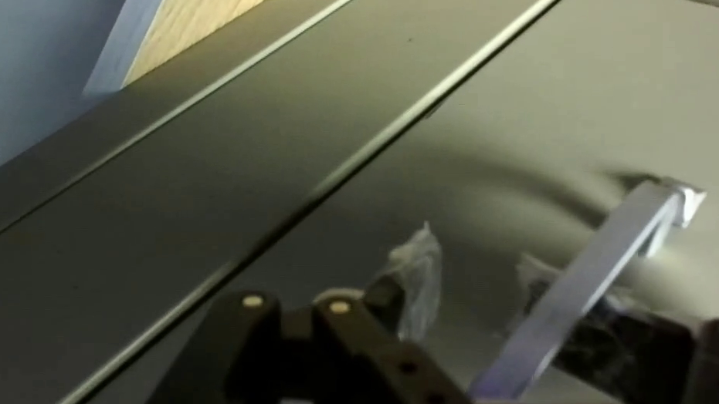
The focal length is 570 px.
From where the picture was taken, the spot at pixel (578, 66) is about 24 cm away.
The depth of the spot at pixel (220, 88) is 27 cm.
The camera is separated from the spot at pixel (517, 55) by 25 cm.
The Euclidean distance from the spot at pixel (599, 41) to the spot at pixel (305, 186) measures 14 cm.
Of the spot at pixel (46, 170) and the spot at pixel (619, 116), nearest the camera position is the spot at pixel (619, 116).
